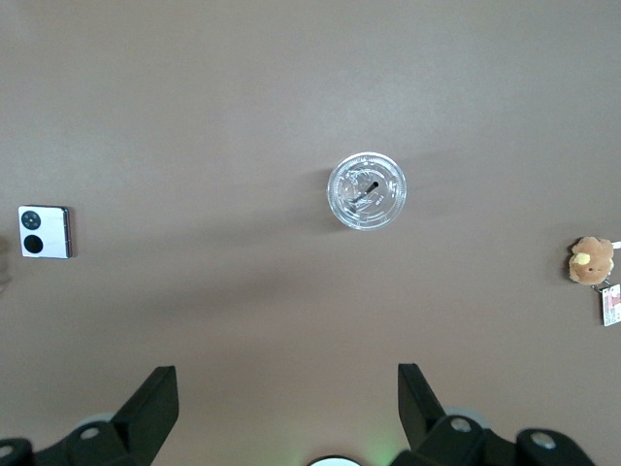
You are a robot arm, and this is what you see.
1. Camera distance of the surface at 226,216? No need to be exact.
62 cm.
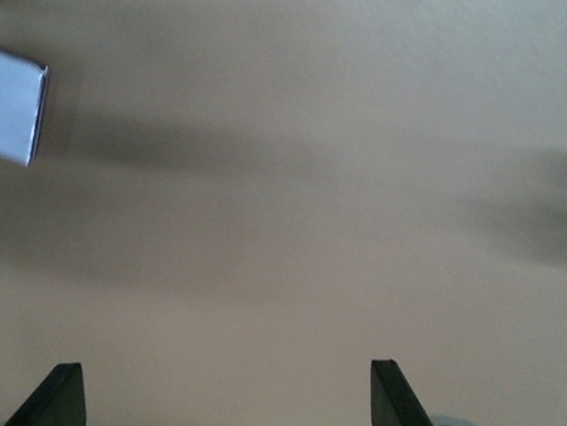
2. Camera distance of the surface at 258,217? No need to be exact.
43 cm.
